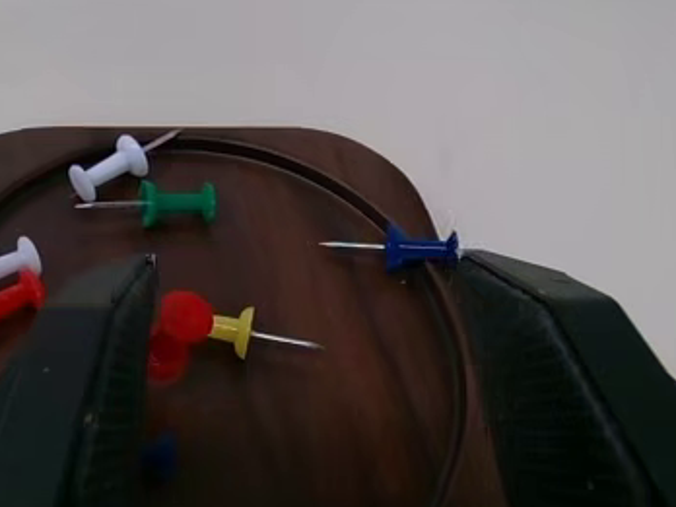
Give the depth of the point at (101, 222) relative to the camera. approximately 13.9 cm
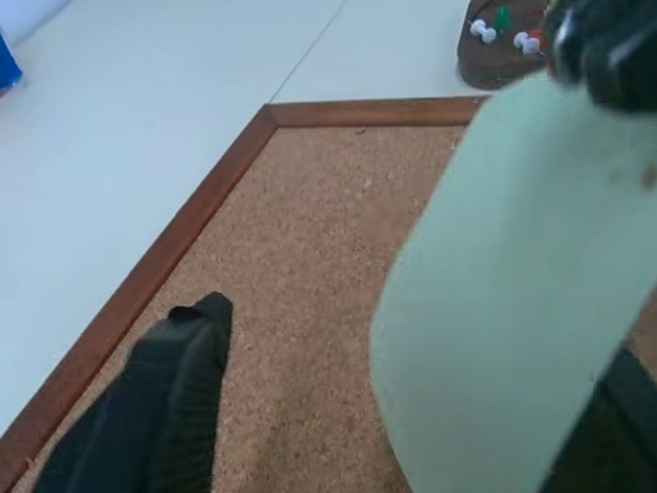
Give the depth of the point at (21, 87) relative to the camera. approximately 50.8 cm
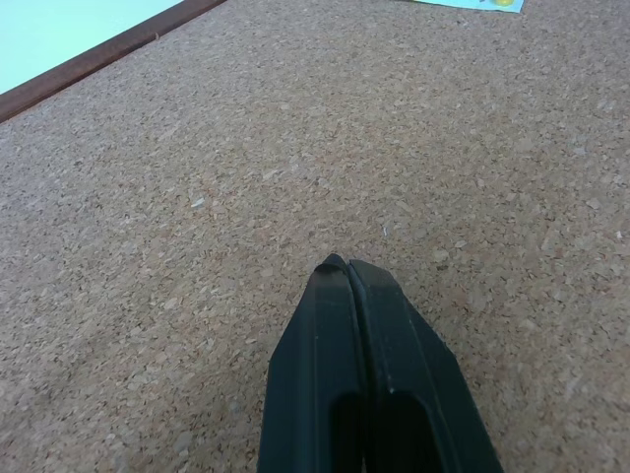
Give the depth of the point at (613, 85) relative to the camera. approximately 14.0 cm
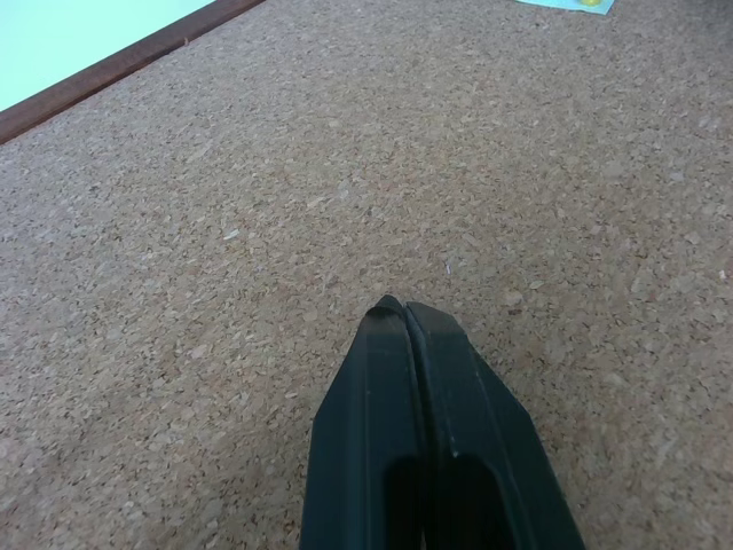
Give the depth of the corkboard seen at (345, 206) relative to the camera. approximately 13.1 cm
